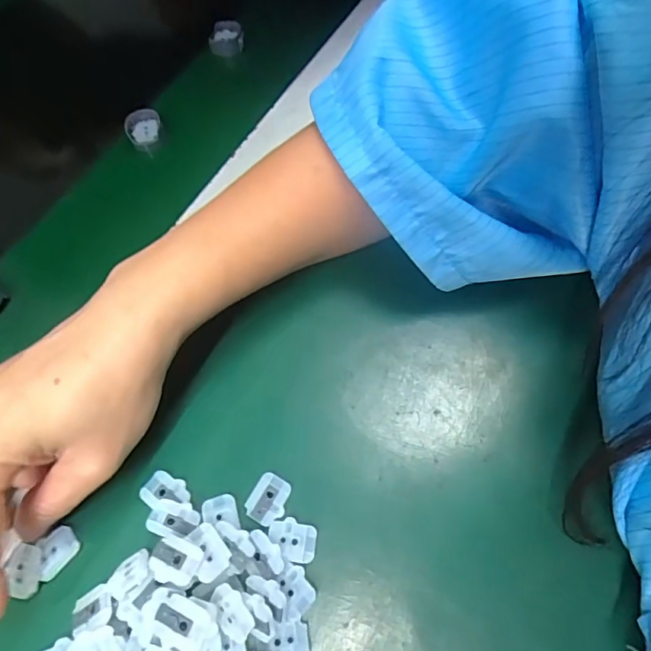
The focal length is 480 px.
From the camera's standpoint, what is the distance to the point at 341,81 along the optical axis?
22.7 centimetres

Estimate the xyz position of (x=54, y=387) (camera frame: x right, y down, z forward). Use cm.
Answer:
(-10.3, 2.4, 18.3)

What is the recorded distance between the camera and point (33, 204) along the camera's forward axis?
0.931m

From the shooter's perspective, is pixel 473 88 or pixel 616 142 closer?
pixel 616 142

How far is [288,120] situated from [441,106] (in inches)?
5.85

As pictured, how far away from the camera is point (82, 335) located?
194 millimetres

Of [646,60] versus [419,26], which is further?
[419,26]

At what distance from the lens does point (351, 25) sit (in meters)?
0.355

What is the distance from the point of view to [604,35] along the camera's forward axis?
0.168 m

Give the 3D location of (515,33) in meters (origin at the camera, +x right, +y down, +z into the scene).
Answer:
(0.075, -0.116, 0.191)

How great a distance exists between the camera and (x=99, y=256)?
0.359 metres

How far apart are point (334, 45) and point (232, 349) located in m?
0.236

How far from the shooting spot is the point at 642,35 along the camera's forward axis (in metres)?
0.161

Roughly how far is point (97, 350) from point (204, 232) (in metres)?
0.068

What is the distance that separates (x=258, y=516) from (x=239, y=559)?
0.064ft

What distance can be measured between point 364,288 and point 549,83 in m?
0.132

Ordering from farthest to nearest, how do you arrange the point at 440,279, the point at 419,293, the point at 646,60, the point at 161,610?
the point at 419,293 → the point at 440,279 → the point at 161,610 → the point at 646,60

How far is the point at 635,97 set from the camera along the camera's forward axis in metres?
0.166

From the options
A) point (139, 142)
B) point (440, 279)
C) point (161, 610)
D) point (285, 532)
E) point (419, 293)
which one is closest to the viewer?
point (161, 610)

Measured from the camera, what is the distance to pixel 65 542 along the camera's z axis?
22.0cm

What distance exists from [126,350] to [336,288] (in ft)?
0.401

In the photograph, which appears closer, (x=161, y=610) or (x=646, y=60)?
(x=646, y=60)

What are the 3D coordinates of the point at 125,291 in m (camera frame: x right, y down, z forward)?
(-0.084, -0.014, 0.203)
